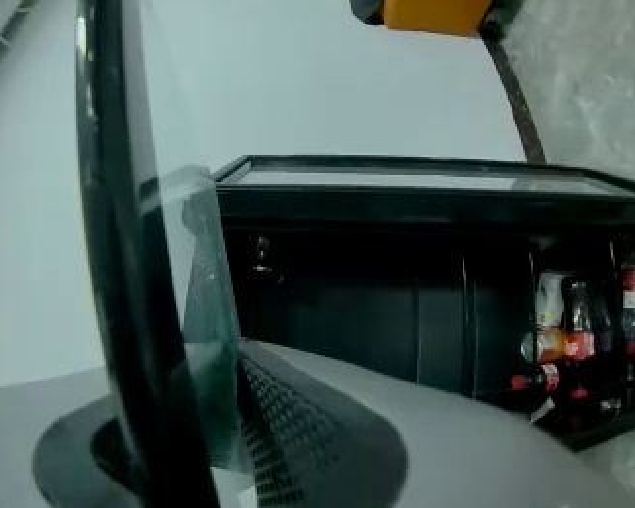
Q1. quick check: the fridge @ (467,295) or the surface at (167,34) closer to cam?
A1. It looks like the fridge @ (467,295) is nearer.

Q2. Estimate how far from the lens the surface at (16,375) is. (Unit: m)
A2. It's 0.678 meters away.

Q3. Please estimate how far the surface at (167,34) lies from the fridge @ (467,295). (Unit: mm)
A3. Close to 1402 millimeters.

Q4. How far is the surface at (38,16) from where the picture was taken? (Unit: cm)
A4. 86.3 centimeters, roughly.

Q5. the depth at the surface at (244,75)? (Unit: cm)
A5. It's 88.6 centimeters away.

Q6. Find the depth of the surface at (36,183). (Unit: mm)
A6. I'd estimate 761 millimeters.

